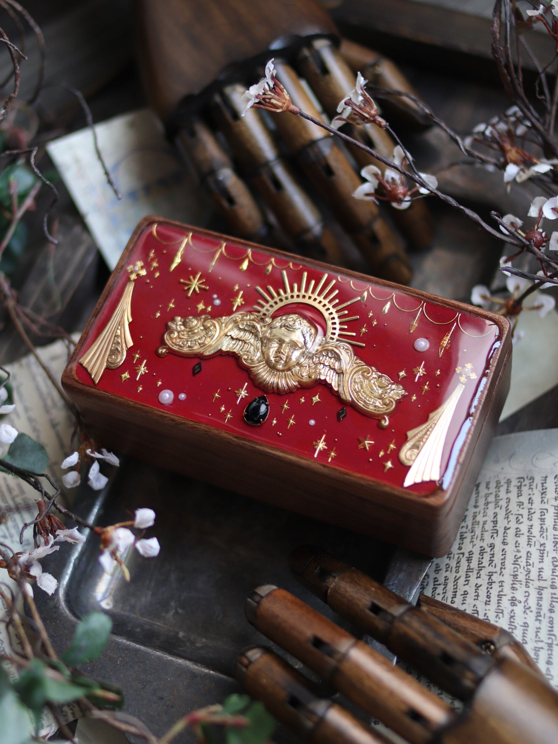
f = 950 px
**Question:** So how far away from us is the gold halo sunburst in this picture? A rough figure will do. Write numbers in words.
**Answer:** thirty-one centimetres

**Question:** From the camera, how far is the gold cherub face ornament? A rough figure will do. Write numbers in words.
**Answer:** thirty centimetres

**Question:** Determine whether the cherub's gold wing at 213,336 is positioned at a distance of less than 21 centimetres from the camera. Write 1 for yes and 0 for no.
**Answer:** 0

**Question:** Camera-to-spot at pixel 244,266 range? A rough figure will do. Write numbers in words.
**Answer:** thirty-two centimetres

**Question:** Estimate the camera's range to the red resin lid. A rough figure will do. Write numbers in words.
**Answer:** twenty-nine centimetres

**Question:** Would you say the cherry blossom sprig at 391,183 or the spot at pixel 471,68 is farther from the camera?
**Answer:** the spot at pixel 471,68

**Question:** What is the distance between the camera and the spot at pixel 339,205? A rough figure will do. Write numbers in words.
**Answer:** thirty-four centimetres

